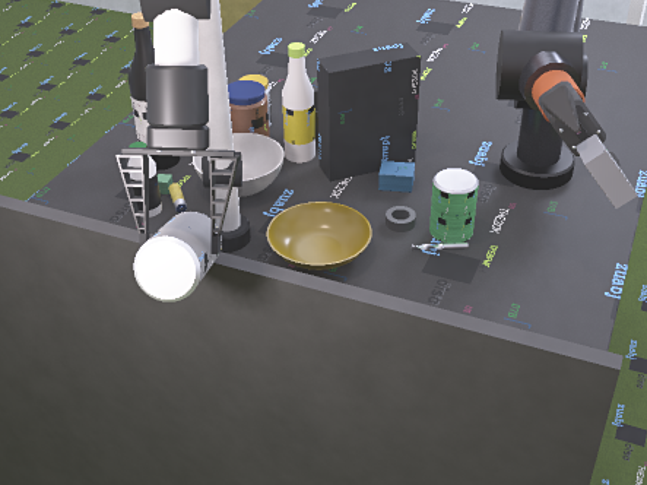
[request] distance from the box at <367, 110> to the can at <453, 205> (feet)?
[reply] About 0.9 ft apart.
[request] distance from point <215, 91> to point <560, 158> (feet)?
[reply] About 2.3 ft apart.
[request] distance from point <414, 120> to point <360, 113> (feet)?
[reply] About 0.4 ft apart.
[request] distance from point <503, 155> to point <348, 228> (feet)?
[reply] About 1.2 ft apart.
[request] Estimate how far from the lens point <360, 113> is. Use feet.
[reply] The camera is 5.2 ft from point <360, 113>.
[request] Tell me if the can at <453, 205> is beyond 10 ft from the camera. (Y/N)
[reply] N
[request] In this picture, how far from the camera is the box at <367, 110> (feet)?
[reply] I'd say 5.2 ft.
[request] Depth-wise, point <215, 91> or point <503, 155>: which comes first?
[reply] Point <215, 91> is closer.
